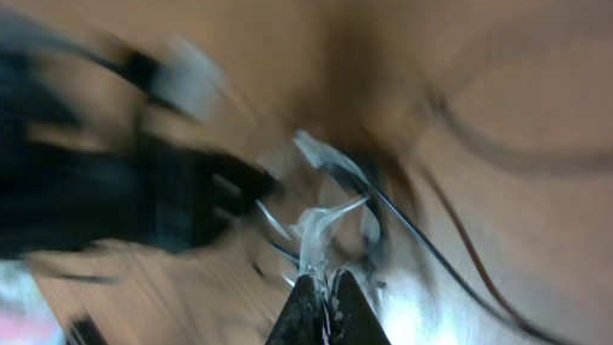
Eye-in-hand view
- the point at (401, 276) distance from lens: 30.7 centimeters
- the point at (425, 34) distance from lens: 30.9 centimeters
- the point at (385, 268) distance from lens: 31.5 centimeters
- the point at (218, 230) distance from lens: 25.6 centimeters
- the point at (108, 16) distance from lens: 60.6 centimeters
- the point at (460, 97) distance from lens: 29.0 centimeters
